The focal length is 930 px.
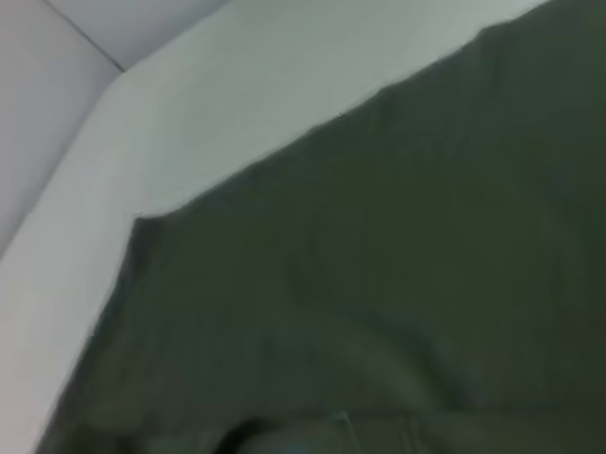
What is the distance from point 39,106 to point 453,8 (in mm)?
664

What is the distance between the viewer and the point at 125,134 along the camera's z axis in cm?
105.2

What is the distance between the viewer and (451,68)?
0.612m

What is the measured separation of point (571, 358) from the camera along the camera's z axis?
377 millimetres

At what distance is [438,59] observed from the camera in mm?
633

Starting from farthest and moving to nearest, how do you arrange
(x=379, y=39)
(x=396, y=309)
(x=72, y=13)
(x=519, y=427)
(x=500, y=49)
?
1. (x=72, y=13)
2. (x=379, y=39)
3. (x=500, y=49)
4. (x=396, y=309)
5. (x=519, y=427)

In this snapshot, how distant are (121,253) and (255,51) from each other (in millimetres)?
248

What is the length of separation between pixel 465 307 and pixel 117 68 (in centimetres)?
90.6

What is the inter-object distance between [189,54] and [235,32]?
9.0 cm

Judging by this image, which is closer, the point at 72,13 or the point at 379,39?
the point at 379,39

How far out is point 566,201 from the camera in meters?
0.442

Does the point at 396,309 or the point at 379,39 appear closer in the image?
the point at 396,309

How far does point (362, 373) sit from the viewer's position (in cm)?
46.8

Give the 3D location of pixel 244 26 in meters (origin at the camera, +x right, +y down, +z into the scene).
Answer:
(-0.063, -0.217, 1.002)

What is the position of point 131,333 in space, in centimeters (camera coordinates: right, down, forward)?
(-12.5, 7.7, 68.9)

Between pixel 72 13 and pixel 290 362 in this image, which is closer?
pixel 290 362

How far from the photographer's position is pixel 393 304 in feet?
1.597

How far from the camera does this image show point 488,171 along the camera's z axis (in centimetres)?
50.5

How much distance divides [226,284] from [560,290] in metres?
0.283

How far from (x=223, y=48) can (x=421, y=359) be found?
25.05 inches

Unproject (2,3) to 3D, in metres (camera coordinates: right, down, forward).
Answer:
(-0.367, -0.274, 1.156)

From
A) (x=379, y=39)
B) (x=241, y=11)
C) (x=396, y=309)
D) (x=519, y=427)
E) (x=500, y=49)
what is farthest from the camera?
(x=241, y=11)

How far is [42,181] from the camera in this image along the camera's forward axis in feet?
3.784
